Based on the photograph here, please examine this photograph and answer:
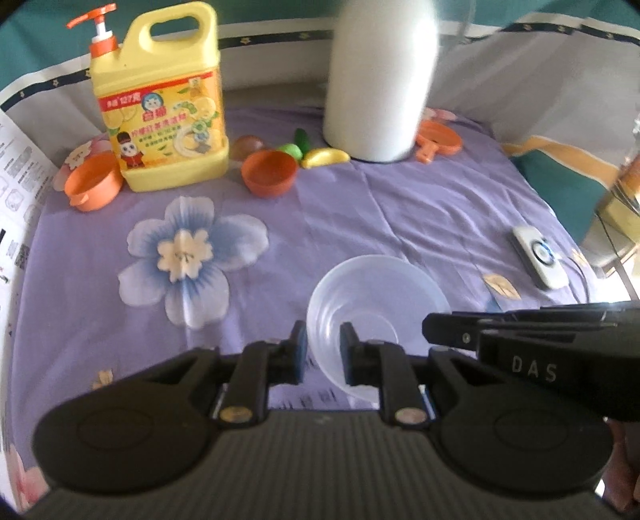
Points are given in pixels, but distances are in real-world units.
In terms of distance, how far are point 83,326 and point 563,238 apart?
67.2 cm

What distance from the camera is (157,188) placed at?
0.343 metres

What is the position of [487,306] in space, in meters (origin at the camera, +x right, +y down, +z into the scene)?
(0.179, 0.054, 0.284)

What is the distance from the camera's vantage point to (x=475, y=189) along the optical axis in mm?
402

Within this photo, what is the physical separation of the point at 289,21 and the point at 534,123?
0.564 meters

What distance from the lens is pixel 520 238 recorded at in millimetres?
331

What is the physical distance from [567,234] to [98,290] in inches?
27.00

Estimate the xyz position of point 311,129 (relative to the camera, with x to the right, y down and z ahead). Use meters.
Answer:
(-0.019, -0.205, 0.446)

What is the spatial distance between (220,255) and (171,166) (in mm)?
138

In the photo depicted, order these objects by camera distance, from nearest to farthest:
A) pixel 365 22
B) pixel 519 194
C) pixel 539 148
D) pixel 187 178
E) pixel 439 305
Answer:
pixel 439 305
pixel 365 22
pixel 187 178
pixel 519 194
pixel 539 148

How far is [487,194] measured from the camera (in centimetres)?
40.1

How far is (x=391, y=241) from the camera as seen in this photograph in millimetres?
328

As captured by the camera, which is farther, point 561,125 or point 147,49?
point 561,125

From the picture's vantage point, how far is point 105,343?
0.738 ft

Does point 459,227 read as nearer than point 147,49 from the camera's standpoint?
No

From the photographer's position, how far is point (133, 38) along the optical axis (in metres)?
0.194

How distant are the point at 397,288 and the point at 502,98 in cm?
58.3

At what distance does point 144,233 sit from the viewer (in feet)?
1.002

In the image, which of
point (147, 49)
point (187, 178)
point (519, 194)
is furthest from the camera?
point (519, 194)

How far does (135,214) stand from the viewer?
12.64 inches

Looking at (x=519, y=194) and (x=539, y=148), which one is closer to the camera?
(x=519, y=194)

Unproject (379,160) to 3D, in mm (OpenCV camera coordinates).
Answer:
(82, -141, 413)

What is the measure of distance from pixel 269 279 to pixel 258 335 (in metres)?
0.059
